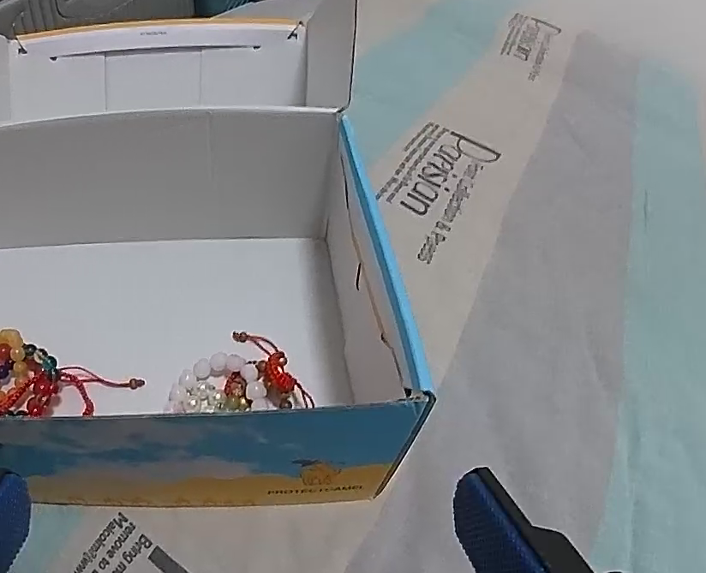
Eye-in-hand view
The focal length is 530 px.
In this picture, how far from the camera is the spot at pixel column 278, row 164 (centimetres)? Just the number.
38.3
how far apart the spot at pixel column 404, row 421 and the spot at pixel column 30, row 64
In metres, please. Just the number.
0.554
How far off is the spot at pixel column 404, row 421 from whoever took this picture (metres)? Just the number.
0.223
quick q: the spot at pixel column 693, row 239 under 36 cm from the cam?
No
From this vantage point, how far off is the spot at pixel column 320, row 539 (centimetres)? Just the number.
27.4
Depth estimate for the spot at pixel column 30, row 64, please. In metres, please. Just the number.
0.479
